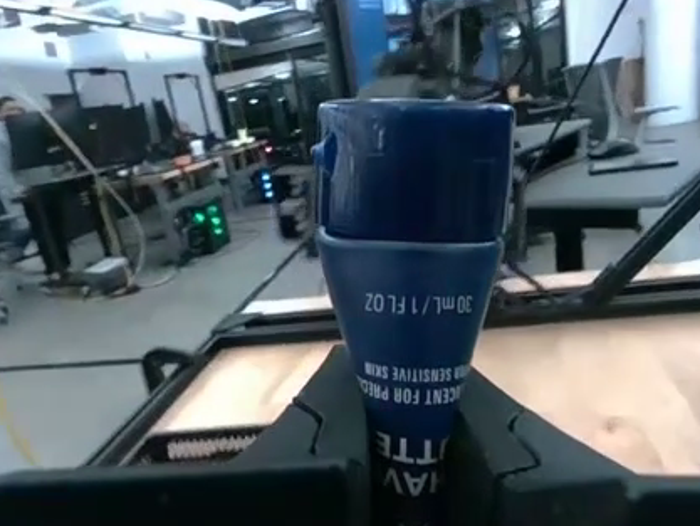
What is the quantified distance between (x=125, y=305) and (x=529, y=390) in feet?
13.855

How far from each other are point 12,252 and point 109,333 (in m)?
1.961

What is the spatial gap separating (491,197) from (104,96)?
5914 mm

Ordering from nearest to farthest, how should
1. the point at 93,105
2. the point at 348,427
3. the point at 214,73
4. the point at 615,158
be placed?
the point at 348,427, the point at 615,158, the point at 93,105, the point at 214,73

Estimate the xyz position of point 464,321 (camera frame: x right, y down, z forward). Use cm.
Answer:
(1.7, 0.9, 8.1)

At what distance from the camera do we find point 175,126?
17.858ft

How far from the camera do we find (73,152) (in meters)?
4.560

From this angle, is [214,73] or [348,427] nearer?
[348,427]

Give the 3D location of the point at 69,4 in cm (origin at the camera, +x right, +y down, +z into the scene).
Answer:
(-270.8, -249.6, 517.0)

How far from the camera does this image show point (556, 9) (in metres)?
4.287

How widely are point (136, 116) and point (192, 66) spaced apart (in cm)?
85.8

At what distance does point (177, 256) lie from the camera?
5.341m

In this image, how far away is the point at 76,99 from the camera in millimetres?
4790

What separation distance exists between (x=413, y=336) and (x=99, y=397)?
305.2cm

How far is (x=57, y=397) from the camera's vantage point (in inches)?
111.85

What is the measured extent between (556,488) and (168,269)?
5313 millimetres

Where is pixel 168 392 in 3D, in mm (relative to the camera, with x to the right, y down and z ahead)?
(-217, 155, 647)

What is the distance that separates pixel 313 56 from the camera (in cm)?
567.5

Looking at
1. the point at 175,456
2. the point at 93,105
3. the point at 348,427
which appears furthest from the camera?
the point at 93,105

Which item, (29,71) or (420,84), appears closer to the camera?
(420,84)

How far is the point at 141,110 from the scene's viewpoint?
5237mm

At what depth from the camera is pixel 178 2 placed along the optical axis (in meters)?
5.398

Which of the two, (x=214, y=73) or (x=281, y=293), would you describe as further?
(x=214, y=73)
